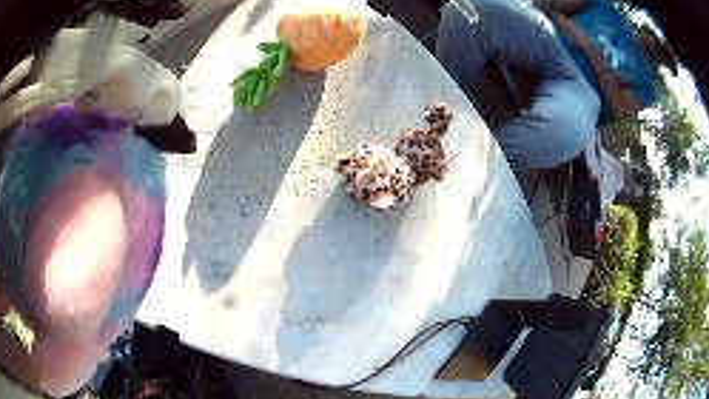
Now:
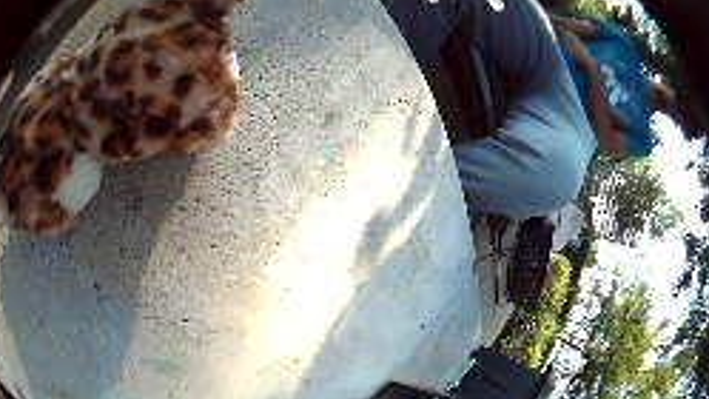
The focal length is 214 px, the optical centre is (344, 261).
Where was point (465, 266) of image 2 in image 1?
[525, 220]
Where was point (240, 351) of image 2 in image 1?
[427, 268]
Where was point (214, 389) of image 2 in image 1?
[412, 293]
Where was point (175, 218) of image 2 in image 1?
[410, 207]
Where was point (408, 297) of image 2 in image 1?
[494, 240]
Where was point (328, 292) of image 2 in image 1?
[459, 236]
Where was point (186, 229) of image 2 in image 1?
[413, 211]
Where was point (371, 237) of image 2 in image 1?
[473, 208]
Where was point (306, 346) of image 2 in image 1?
[451, 266]
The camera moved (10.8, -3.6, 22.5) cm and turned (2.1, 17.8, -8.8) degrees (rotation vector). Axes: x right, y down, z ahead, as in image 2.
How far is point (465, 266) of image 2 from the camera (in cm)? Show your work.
Match in image 1: (525, 220)
Lens distortion: too large to triangulate
Estimated depth ~ 35.3 cm
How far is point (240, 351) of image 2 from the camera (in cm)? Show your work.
Match in image 1: (427, 268)
Lens distortion: too large to triangulate
Estimated depth ~ 15.7 cm
